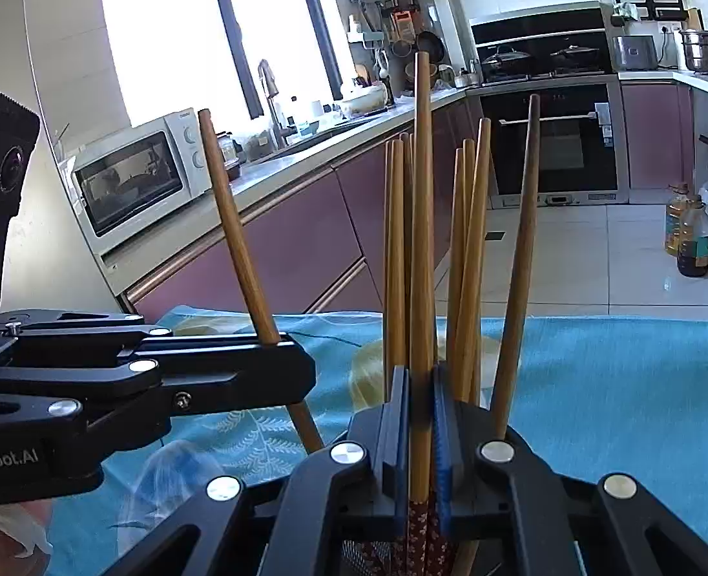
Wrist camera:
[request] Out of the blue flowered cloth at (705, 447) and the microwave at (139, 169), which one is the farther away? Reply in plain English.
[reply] The microwave is further away.
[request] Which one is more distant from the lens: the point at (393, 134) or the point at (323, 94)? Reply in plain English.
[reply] The point at (323, 94) is further away.
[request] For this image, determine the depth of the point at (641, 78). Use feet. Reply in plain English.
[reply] 4.8 ft, roughly.
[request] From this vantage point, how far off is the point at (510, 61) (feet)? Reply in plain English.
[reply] That's 6.4 ft.
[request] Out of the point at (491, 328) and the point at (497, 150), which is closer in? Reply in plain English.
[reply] The point at (491, 328) is nearer.
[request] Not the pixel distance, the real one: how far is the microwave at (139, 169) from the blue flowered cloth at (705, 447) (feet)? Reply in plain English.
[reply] The distance is about 3.6 ft.
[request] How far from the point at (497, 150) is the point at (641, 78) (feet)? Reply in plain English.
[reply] ~3.2 ft
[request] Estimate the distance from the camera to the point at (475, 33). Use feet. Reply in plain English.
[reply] Roughly 7.2 ft from the viewpoint.
